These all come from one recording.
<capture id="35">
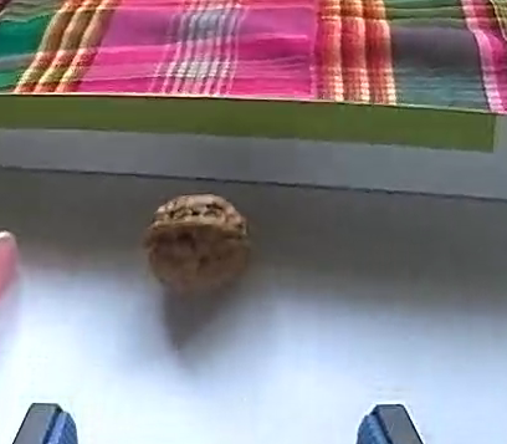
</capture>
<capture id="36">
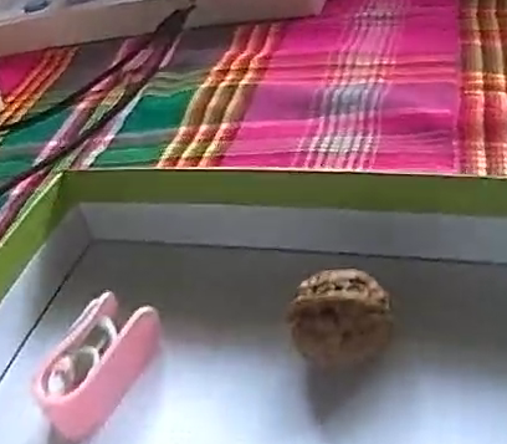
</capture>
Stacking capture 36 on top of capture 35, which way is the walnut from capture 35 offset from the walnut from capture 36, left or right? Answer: left
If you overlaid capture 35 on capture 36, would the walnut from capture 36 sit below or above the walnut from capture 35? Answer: below
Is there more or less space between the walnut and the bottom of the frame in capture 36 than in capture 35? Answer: less
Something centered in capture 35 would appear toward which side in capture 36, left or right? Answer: right
